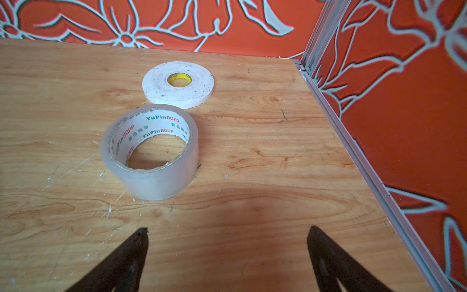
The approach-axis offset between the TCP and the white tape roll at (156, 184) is 2.4 inches.
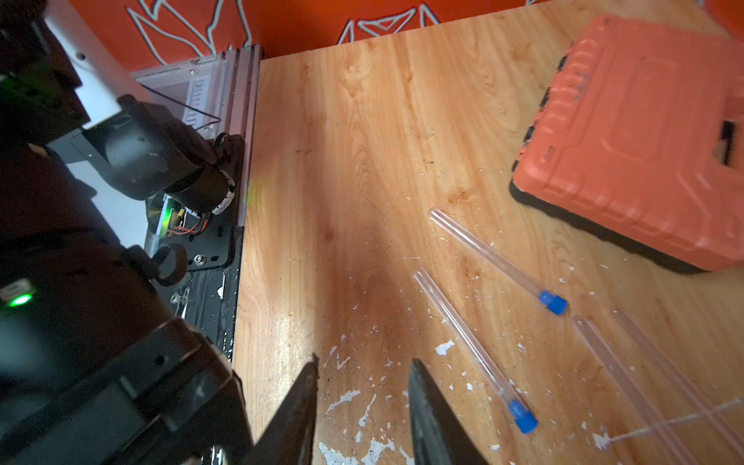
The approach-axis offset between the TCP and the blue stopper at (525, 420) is 2.7 inches.
